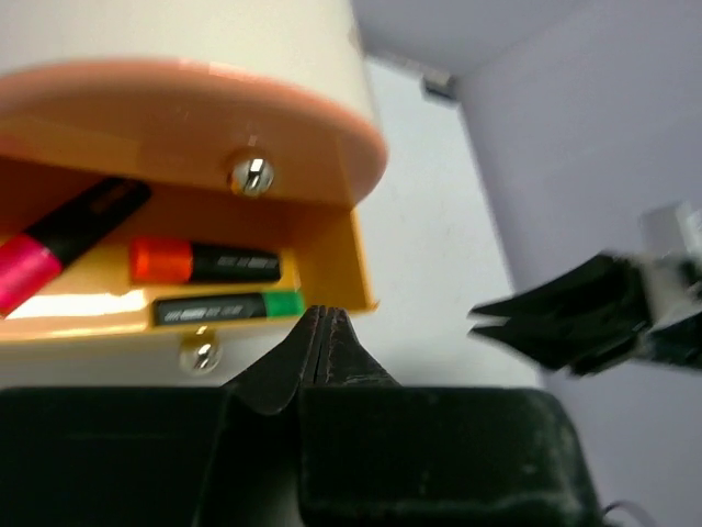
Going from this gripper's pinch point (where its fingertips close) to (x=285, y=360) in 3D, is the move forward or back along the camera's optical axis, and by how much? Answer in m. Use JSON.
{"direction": "back", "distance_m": 0.055}

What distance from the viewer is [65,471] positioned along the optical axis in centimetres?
3.0

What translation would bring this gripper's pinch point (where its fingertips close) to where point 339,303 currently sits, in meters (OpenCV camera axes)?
(0.003, 0.009, 0.157)

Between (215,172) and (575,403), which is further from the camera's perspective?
(575,403)

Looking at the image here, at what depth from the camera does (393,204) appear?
618mm

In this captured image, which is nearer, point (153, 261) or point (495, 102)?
point (153, 261)

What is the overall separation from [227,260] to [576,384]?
73.8 centimetres

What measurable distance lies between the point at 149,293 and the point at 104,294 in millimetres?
25

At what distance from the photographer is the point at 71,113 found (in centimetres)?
15.1

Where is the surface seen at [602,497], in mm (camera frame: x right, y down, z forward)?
(470, 416, 770)

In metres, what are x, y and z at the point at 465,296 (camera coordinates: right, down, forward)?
(0.194, 0.046, 0.679)

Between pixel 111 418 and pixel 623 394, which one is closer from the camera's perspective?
pixel 111 418

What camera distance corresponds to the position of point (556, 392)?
808 millimetres

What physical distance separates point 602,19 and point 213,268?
78.2 centimetres

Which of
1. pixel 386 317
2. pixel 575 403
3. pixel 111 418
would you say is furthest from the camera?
pixel 575 403

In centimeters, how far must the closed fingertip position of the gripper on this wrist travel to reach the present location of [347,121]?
9.8

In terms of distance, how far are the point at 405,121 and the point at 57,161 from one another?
1.972 feet

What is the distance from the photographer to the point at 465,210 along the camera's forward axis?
75.0 cm

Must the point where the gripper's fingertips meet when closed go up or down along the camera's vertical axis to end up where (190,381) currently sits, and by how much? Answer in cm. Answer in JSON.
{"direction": "down", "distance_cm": 8.0}

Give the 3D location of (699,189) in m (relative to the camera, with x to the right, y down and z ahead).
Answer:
(0.532, -0.117, 0.636)

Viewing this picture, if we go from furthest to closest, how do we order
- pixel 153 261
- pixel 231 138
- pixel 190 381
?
1. pixel 190 381
2. pixel 153 261
3. pixel 231 138

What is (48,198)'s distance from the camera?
243mm

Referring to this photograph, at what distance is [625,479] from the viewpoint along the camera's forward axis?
74.1 cm

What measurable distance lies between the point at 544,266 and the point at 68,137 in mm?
803

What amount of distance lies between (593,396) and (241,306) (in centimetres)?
73.2

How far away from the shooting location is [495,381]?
26.54 inches

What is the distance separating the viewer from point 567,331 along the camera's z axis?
1.081ft
